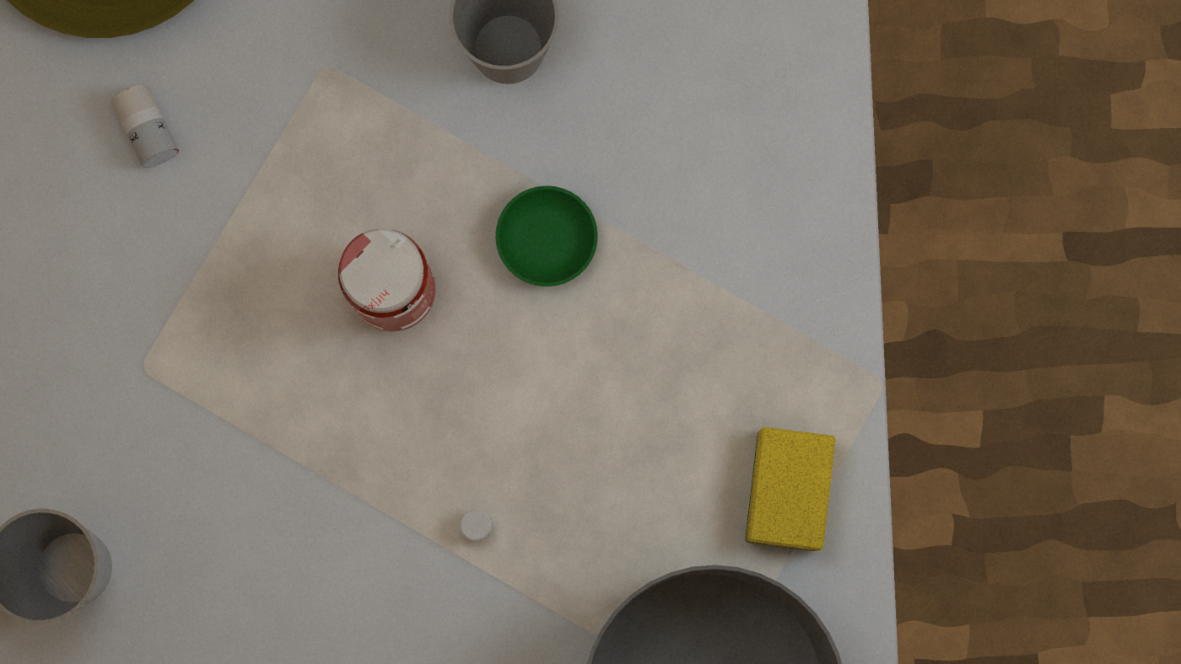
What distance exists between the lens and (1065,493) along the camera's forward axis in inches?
91.98

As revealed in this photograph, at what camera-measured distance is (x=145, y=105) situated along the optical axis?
1.703m

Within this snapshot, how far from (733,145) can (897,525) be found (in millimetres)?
740

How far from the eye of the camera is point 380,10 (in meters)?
1.746

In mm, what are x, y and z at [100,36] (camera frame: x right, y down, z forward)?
(-406, -245, 1718)

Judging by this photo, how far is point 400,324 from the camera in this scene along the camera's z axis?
5.484 feet

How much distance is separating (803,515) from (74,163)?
669mm

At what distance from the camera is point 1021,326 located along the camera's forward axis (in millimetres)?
2360

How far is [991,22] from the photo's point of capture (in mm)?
2404

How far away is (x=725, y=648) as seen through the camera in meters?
1.676

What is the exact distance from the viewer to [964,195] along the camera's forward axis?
2.378 meters

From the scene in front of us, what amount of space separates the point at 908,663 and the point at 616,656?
72.7cm

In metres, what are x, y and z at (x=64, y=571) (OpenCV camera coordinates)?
(-0.427, 0.195, 1.682)

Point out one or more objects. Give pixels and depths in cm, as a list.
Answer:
- cup (504, 35): 173.9 cm

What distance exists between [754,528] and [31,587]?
0.579 meters
